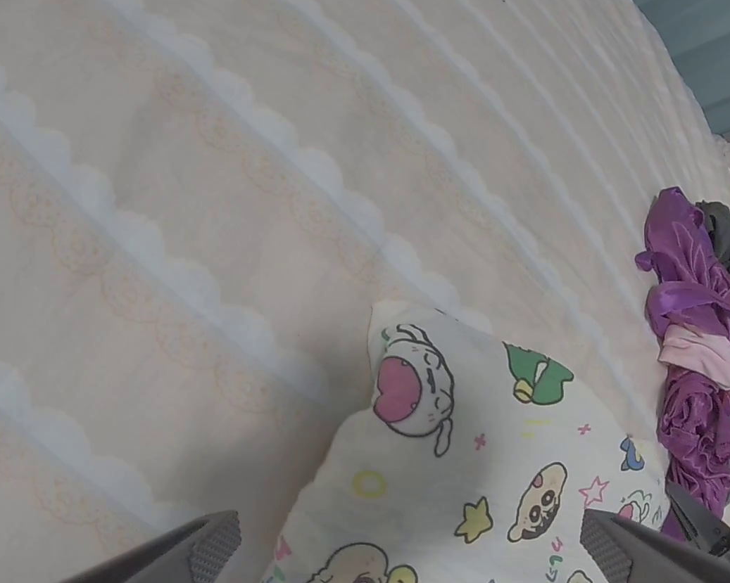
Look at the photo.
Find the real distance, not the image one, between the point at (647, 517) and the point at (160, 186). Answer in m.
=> 0.363m
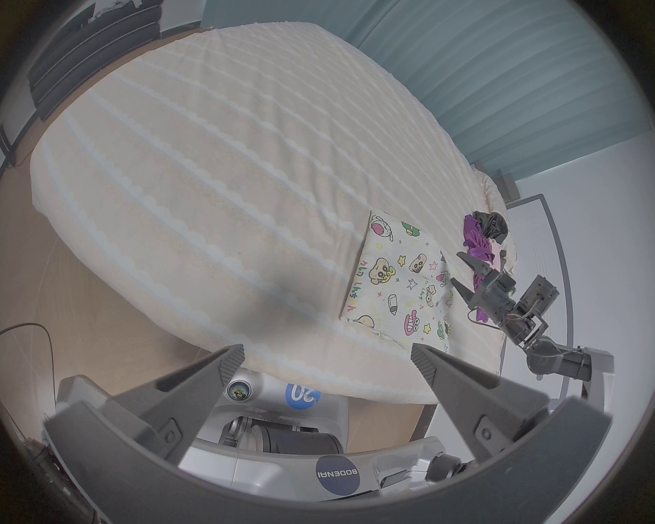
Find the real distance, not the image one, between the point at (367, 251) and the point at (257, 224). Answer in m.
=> 0.169m
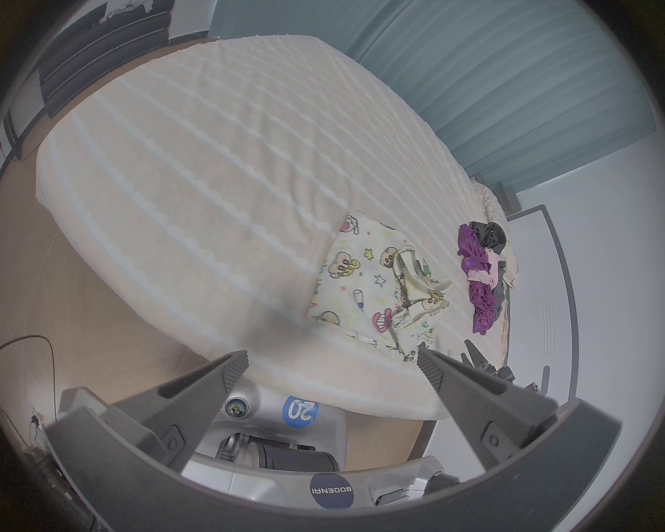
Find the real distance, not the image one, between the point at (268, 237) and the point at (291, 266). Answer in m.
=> 0.056m
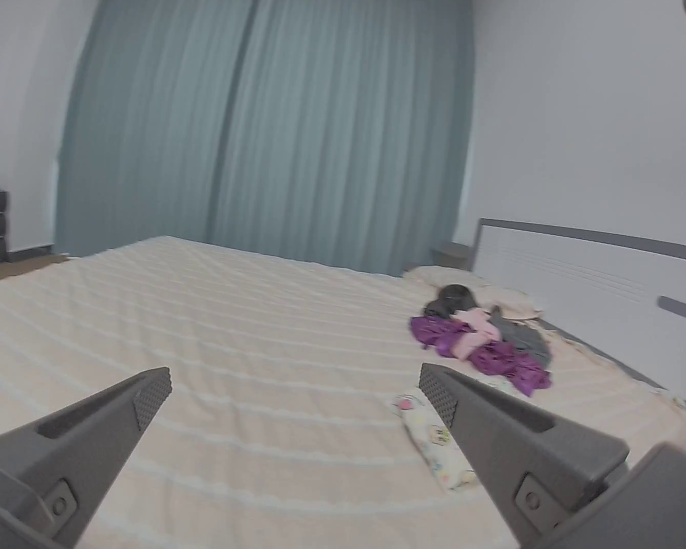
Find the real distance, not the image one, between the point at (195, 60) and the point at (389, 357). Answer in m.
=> 2.149m
